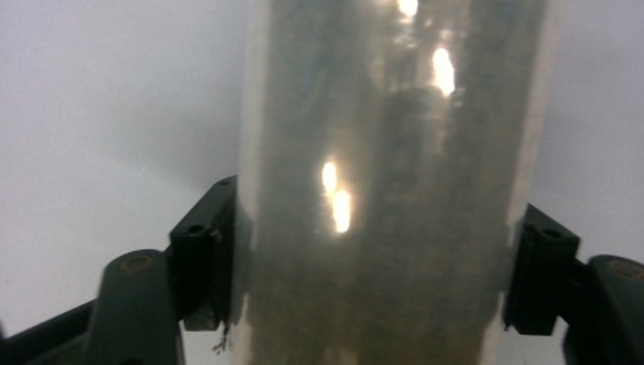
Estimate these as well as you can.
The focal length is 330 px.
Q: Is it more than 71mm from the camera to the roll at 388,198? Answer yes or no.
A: No
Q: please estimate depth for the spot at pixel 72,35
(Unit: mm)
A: Around 101mm.
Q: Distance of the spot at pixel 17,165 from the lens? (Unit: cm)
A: Around 10.8cm.
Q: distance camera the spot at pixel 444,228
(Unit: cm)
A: I'd say 5.8cm.
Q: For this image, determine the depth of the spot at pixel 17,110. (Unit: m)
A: The spot at pixel 17,110 sits about 0.105m away.
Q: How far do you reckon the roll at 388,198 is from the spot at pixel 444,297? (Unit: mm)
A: About 22mm.
